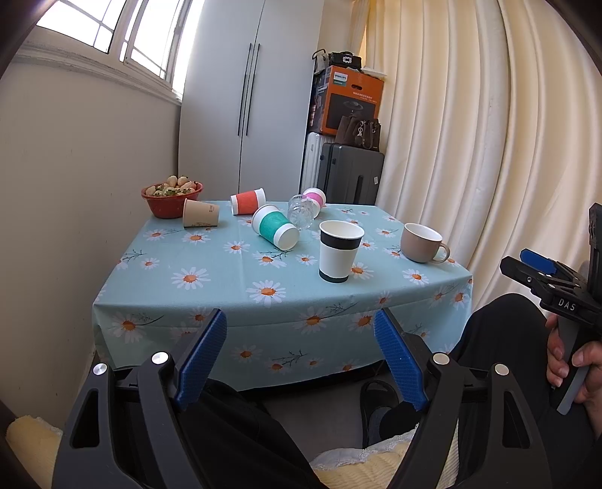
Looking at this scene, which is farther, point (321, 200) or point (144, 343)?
point (321, 200)

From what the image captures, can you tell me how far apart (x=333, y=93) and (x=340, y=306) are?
1546mm

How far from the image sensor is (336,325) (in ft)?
1.275

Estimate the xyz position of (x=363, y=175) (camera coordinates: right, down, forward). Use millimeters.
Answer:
(407, -507, 1460)

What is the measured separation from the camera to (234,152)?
64.37 inches

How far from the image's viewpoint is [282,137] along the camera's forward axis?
5.498 ft

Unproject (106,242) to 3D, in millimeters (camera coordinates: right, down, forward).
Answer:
(-739, -35, 643)

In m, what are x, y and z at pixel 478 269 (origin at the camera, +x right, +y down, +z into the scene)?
(0.799, 0.081, 0.838)

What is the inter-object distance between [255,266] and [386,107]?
159.7 centimetres

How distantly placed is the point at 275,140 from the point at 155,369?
185.9 cm

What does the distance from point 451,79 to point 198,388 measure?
143.7 centimetres

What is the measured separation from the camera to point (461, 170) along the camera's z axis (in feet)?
2.971

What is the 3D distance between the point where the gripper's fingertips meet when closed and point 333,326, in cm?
27.9

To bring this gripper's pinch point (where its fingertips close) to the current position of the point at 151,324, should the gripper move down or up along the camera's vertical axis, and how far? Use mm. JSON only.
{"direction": "down", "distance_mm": 77}

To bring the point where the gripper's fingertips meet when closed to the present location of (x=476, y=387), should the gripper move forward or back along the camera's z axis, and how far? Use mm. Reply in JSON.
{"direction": "back", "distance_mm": 77}

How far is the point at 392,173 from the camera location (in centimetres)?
140.1

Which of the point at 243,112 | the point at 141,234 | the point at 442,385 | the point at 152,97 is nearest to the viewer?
the point at 442,385

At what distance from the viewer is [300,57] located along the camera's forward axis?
1.361 m

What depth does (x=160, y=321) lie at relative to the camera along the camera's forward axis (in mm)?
289

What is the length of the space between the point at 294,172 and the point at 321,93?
0.693 metres

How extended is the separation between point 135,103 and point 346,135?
127.1cm

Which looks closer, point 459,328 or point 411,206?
point 459,328

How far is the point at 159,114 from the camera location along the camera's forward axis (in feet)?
3.351

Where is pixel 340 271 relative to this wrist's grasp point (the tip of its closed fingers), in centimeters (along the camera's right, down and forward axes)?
(6.4, -0.1, 25.3)

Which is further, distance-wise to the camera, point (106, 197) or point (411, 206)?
point (411, 206)

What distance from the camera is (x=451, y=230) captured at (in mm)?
1008

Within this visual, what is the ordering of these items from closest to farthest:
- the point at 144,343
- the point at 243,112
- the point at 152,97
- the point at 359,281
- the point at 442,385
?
the point at 442,385
the point at 144,343
the point at 359,281
the point at 152,97
the point at 243,112
